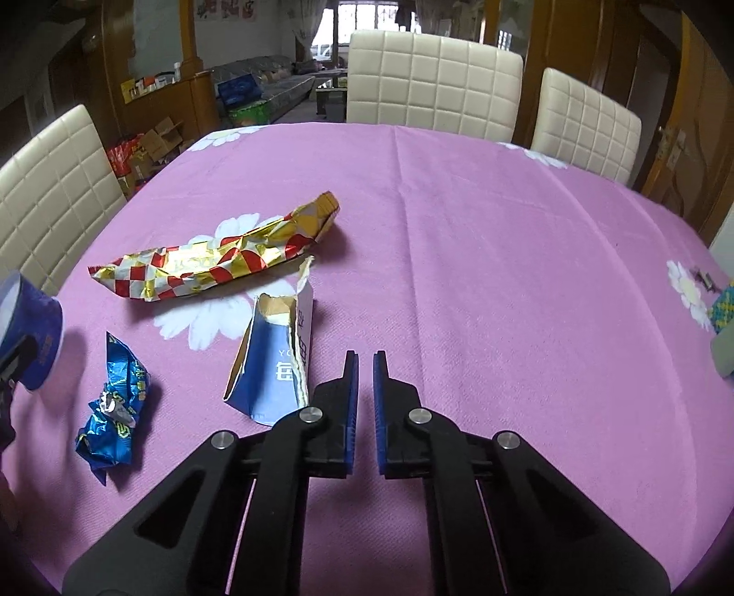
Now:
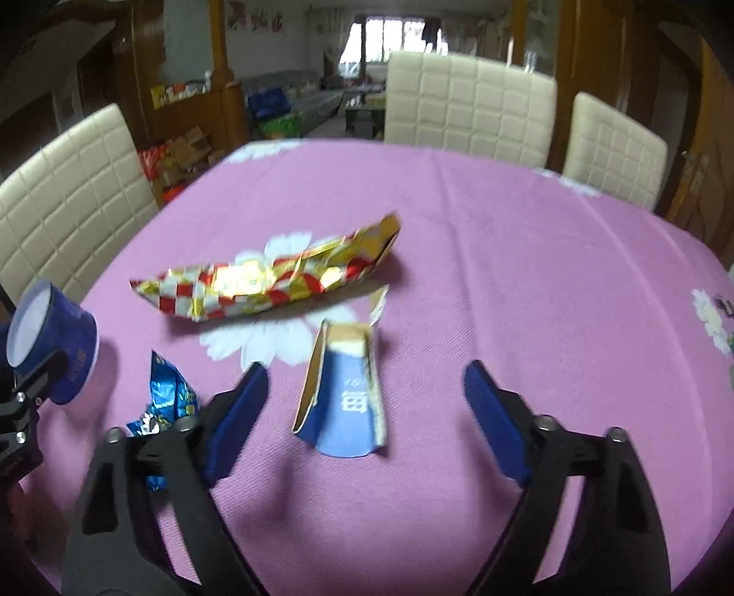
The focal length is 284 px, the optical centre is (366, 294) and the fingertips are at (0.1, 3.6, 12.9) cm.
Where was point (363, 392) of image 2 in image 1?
[292, 362]
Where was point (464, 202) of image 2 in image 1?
[415, 175]
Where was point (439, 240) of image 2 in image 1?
[387, 213]
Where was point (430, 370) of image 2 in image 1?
[365, 338]
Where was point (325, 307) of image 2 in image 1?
[268, 282]
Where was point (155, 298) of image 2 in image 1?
[111, 282]
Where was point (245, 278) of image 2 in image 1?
[194, 259]
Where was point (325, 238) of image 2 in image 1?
[271, 218]
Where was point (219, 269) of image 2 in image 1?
[171, 252]
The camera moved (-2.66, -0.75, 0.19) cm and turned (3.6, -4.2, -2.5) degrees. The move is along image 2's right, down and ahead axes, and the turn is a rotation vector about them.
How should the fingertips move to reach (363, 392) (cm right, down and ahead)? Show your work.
Match in image 1: (292, 362)
Lens distortion: small
Corrected for the turn = (292, 362) rotated by (-3.6, 4.2, 2.5) degrees = (310, 377)
Parallax in x = 310 - 363 = -53 px
Pixels from centre = 310 - 366 = -56 px
Depth = (focal length * move right - pixels from centre * move ahead) / parallax = (284 * (-2.66) - (-56) * 0.19) / (-53) = (-755.44 - (-10.64)) / (-53) = -744.8 / (-53) = 14.1 cm
Right of the camera ≈ -0.1 cm
Down from the camera ≈ 5.0 cm
Offset = (right, down, depth) - fingertips = (-0.1, 5.0, 14.1) - (0.1, 3.6, 12.9) = (-0.2, 1.4, 1.2) cm
Would the fingertips close on that exact spot? maybe
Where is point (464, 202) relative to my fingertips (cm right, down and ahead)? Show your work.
Match in image 1: (415, 175)
Lens distortion: too large to triangulate
Depth ≈ 29.7 cm
Right of the camera ≈ 11.1 cm
Down from the camera ≈ -10.5 cm
Offset = (right, down, depth) - fingertips = (11.1, -10.5, 29.7) - (0.1, 3.6, 12.9) = (11.0, -14.1, 16.8) cm
Would the fingertips close on that exact spot? no
